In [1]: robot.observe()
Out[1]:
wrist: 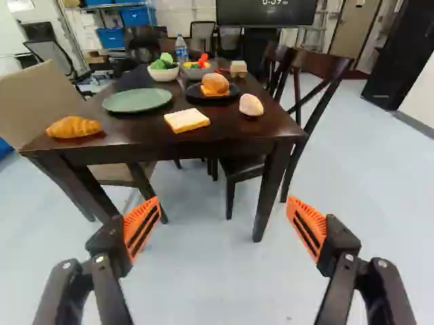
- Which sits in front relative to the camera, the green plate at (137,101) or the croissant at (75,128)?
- The croissant
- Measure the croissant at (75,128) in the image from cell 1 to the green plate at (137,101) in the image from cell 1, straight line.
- 27.7 cm
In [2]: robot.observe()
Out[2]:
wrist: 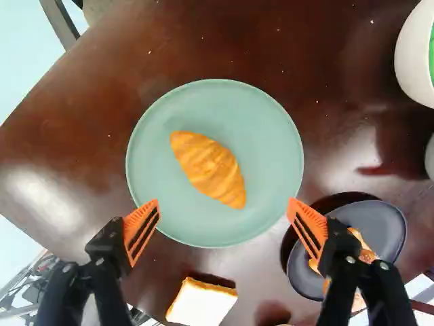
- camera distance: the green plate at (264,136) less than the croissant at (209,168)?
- No
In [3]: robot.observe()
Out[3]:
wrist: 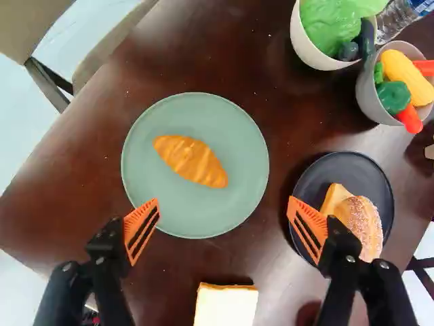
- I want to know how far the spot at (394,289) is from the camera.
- 8.5 cm
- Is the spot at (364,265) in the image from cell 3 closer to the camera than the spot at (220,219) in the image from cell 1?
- Yes
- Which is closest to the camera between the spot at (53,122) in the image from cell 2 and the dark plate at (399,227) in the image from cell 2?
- The spot at (53,122) in the image from cell 2
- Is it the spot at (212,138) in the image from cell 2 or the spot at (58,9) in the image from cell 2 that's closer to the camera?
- The spot at (212,138) in the image from cell 2
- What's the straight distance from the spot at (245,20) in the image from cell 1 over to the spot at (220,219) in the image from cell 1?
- 335.6 cm
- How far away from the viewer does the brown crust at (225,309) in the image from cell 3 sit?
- 29.3 cm
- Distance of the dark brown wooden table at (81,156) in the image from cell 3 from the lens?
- 27.4 cm
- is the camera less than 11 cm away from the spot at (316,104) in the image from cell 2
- No
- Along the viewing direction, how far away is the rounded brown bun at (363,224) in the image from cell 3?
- 27.2 cm
